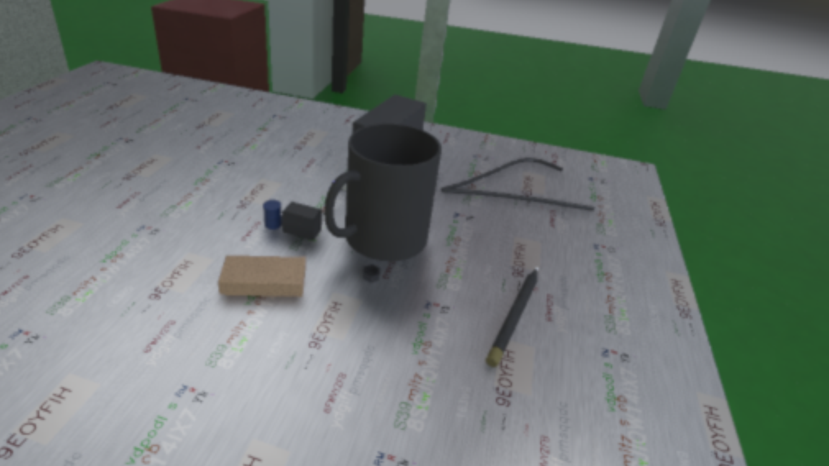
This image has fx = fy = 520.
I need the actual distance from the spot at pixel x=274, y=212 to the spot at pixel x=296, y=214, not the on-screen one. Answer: 2.7 cm
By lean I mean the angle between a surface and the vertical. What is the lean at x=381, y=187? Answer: 0 degrees
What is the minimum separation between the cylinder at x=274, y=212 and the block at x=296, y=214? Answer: 0.7 cm
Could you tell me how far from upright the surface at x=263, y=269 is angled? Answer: 90 degrees
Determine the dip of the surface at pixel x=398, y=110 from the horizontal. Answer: 1 degree
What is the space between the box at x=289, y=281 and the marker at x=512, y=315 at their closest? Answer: 17.1 cm
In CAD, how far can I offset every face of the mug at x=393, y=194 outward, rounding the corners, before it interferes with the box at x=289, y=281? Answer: 3.3 cm
